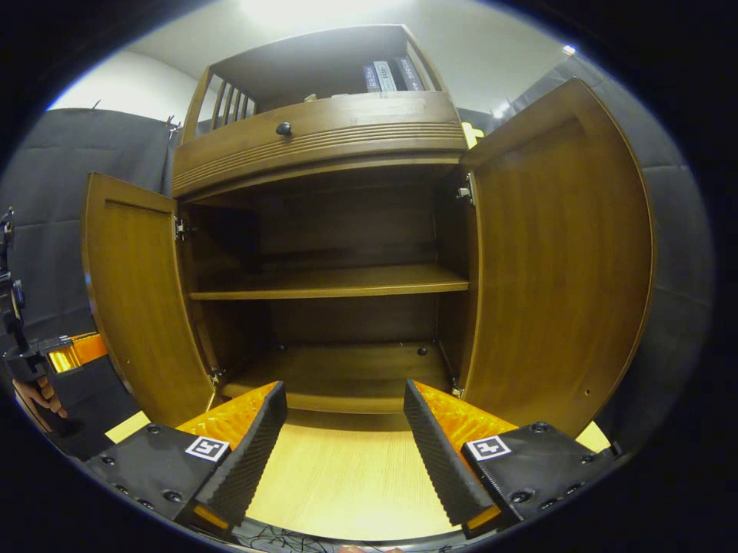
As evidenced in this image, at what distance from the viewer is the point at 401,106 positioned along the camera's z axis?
0.301 m

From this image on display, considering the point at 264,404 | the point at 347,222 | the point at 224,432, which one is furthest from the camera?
the point at 347,222

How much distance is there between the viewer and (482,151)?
247 mm

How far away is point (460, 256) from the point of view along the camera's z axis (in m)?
0.420

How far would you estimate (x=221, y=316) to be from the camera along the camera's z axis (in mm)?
505

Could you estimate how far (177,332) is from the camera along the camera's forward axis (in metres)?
0.353

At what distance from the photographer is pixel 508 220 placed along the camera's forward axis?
237 millimetres

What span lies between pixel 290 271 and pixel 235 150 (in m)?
0.419

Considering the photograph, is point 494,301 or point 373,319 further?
point 373,319

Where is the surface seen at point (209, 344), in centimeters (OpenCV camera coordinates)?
(-35.5, 17.3, 44.7)

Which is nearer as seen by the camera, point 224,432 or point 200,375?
point 224,432

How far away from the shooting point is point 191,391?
13.74 inches

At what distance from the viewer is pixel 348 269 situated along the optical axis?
58.2 centimetres

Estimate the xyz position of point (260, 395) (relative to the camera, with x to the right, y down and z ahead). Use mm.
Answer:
(-60, 77, 115)

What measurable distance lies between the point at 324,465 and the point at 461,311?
0.440 metres

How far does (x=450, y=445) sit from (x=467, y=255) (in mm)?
343

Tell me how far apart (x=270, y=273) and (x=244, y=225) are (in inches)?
6.82

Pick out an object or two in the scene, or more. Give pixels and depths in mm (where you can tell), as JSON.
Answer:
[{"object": "wooden shoe cabinet", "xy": [321, 138], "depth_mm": 319}, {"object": "knob", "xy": [284, 128], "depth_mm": 310}, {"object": "light wooden table", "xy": [337, 476]}]
